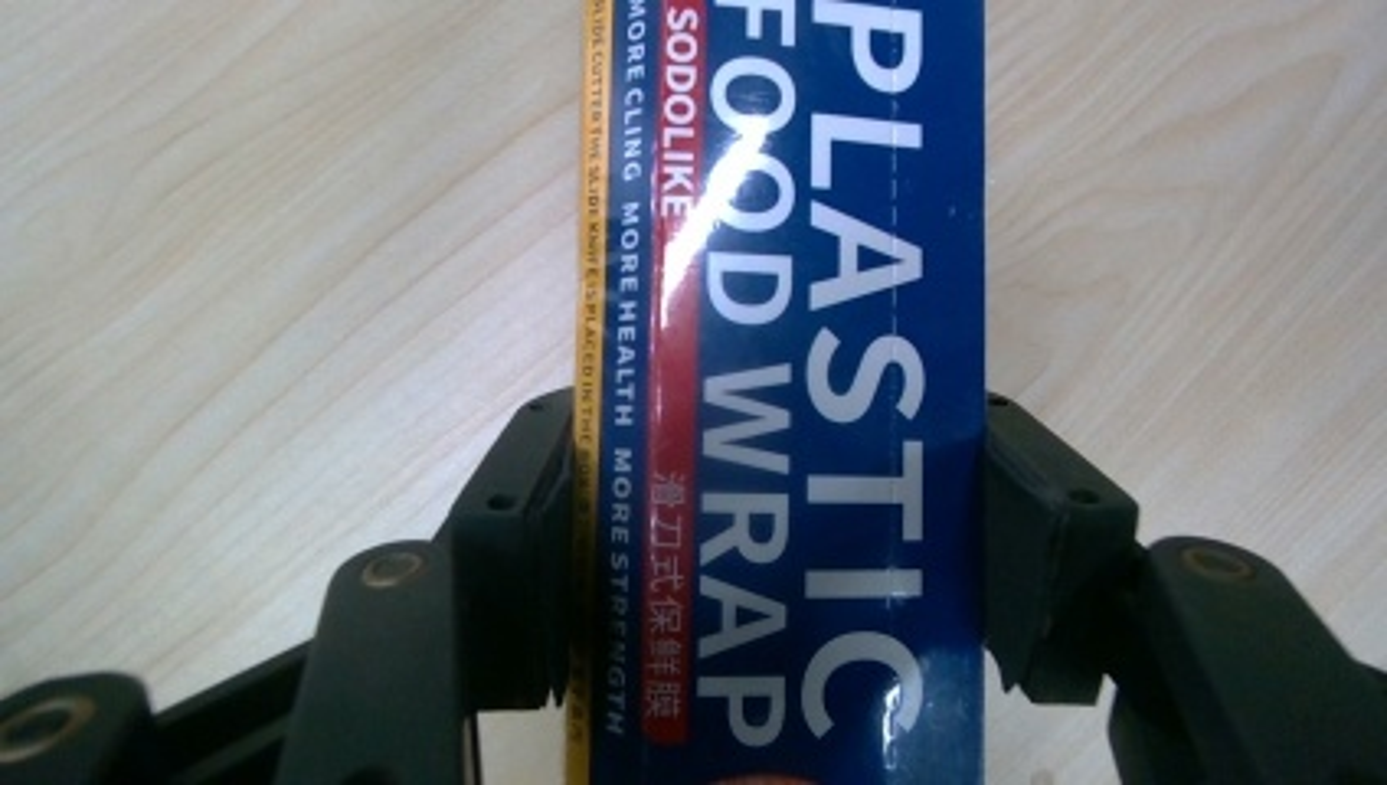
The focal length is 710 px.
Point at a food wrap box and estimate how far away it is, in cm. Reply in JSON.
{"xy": [776, 394], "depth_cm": 8.2}
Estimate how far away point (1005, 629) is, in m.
0.078
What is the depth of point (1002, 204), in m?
0.194
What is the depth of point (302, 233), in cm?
18.0
